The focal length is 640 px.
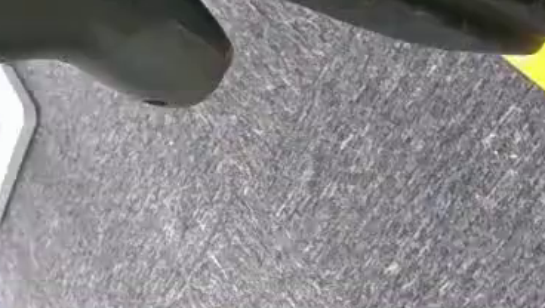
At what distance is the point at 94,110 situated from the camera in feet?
5.096

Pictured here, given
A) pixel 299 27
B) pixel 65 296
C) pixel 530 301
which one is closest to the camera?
pixel 530 301

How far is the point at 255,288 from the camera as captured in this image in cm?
110.8

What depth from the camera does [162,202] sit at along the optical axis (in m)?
1.329

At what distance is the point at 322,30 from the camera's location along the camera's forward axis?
41.30 inches

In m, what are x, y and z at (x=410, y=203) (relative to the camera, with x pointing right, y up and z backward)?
(0.190, -0.070, -0.893)

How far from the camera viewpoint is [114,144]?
4.815ft

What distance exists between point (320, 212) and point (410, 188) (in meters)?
0.172

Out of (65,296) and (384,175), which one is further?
(65,296)

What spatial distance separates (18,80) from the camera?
72.09 inches

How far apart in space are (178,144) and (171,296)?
1.026ft

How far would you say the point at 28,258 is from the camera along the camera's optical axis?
1784 mm

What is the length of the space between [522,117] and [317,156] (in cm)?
33.3

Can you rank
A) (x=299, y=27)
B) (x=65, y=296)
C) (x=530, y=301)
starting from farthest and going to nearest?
(x=65, y=296), (x=299, y=27), (x=530, y=301)

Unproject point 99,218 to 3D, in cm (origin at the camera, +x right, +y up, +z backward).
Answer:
(-41.1, -15.4, -150.3)

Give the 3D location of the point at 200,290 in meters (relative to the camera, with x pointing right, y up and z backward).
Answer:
(-0.141, -0.267, -1.223)

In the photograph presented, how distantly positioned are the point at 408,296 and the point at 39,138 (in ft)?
4.071

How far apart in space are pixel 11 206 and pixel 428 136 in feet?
4.660

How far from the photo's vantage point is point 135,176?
1406 mm

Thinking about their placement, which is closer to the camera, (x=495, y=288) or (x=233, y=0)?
(x=495, y=288)

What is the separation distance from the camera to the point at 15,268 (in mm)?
1838

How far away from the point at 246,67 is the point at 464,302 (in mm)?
573
